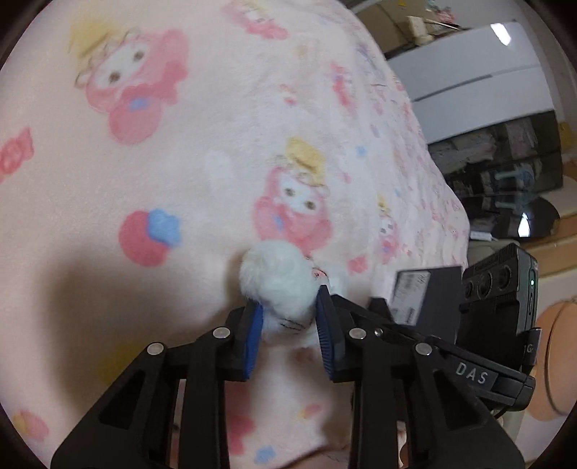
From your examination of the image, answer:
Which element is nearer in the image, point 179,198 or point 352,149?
point 179,198

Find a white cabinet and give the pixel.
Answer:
(468, 79)

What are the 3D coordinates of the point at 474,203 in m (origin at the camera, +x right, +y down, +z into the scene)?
(1.779, -0.305, 1.531)

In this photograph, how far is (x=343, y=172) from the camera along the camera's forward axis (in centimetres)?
21.8

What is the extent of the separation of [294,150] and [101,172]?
137 mm

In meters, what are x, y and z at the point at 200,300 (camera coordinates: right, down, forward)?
(-0.044, 0.033, 0.105)

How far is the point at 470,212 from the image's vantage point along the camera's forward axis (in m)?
1.594

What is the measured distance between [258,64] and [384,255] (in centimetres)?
26.3

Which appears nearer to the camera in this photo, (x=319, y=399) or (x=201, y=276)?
(x=201, y=276)

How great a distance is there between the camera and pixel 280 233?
148 millimetres

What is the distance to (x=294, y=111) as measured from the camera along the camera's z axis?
17.3 centimetres

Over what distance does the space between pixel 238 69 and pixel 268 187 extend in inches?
3.87

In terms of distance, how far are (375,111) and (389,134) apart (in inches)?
2.47

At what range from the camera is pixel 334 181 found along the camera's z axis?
20.2 cm

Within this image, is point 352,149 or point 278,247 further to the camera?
point 352,149

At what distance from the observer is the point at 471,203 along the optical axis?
1.553 meters

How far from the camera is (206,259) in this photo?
0.362 feet

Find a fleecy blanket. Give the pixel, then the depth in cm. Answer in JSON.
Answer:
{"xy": [202, 151], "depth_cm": 11.3}

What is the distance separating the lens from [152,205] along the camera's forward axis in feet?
0.302
